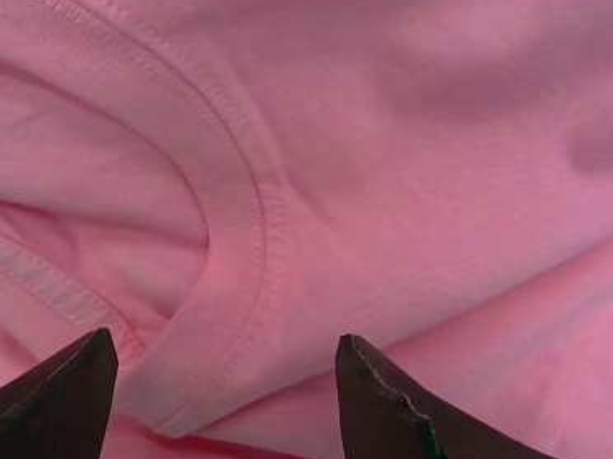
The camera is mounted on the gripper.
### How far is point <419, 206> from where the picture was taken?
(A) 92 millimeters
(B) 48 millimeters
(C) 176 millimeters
(C)

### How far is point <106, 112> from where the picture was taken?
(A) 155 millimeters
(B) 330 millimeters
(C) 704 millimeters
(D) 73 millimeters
(A)

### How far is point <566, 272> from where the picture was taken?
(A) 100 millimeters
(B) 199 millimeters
(B)

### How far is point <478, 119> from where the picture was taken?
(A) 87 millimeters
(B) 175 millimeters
(B)

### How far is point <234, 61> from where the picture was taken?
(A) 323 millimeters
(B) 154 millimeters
(B)

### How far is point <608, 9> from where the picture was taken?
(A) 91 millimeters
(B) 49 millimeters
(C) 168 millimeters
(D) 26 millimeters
(C)

